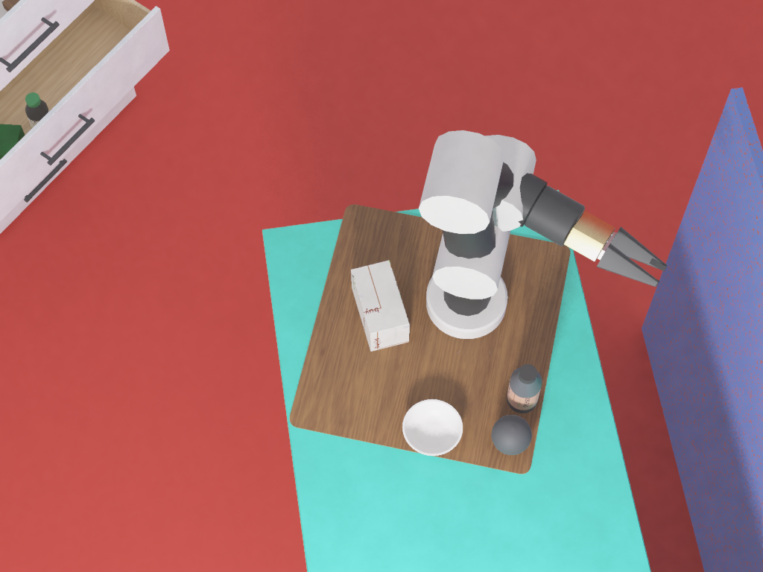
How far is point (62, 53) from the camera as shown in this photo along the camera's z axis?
10.602 feet

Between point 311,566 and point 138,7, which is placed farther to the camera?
point 138,7

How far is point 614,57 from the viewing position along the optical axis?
11.898 ft

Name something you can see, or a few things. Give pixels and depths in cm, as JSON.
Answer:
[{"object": "ball", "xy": [511, 435], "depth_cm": 234.6}, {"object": "bowl", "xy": [432, 427], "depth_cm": 241.7}]

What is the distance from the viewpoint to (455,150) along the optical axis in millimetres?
2137

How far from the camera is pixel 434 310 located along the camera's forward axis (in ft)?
8.140

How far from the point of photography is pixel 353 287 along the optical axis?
2.504 metres

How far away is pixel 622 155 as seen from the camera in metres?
3.496

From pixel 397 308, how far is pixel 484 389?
203mm

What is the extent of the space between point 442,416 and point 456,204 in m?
0.456

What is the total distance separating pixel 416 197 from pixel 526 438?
1.192 meters

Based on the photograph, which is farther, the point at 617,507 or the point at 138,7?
the point at 138,7

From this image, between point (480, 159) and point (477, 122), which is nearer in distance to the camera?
point (480, 159)

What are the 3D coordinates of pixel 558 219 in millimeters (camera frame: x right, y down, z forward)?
(279, -105, 2272)

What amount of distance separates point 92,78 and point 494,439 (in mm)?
1243

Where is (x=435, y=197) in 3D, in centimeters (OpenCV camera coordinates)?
(7.9, -12.9, 211.2)

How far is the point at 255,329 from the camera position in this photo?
3.287m

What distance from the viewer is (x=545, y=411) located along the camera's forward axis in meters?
2.437
